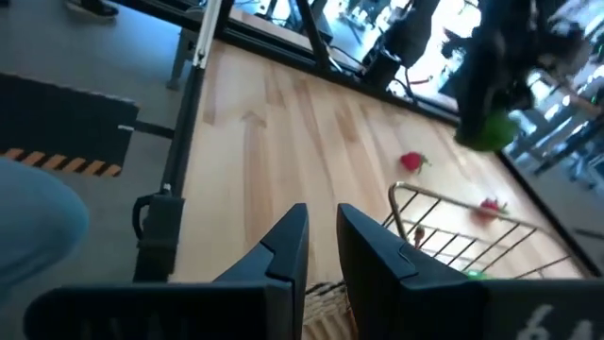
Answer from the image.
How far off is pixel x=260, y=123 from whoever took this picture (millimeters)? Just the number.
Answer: 439
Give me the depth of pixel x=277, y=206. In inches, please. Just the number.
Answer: 13.7
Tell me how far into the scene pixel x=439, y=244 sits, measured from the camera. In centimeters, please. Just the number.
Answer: 43.3
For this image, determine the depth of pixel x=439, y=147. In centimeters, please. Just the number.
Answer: 65.7
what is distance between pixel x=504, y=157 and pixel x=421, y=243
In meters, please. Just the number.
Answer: 0.504
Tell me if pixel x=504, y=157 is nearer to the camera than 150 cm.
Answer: yes
